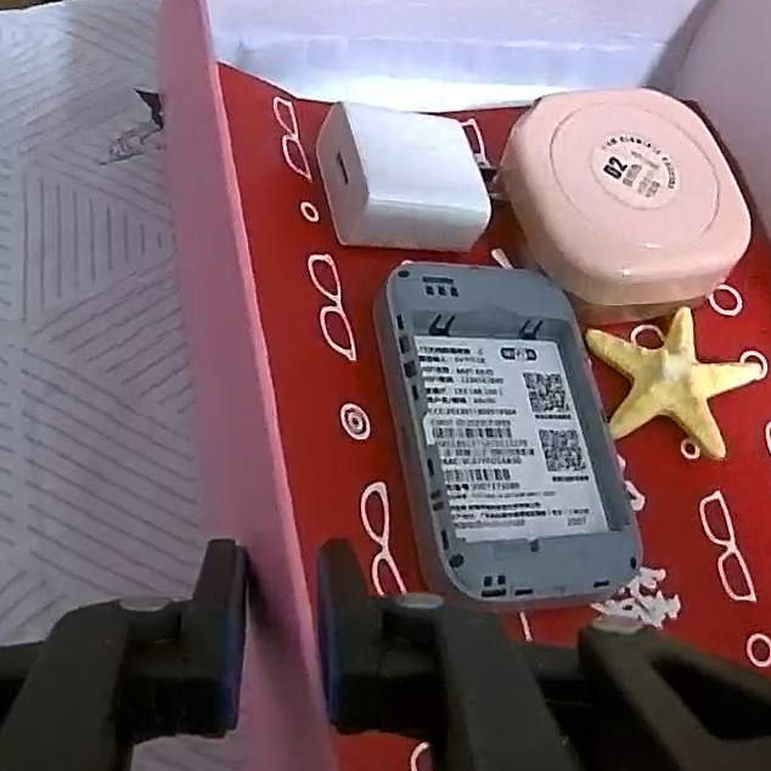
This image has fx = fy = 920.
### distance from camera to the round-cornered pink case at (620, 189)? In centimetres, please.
Looks like 26.2cm.

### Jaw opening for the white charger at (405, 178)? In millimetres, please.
Around 49mm, I'd say.

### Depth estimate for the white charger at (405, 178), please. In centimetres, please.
The depth is 25.7cm.

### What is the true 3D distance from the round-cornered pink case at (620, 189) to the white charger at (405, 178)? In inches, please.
Somewhere around 2.7in.

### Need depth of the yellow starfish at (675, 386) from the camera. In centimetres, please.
Its depth is about 24.9cm.

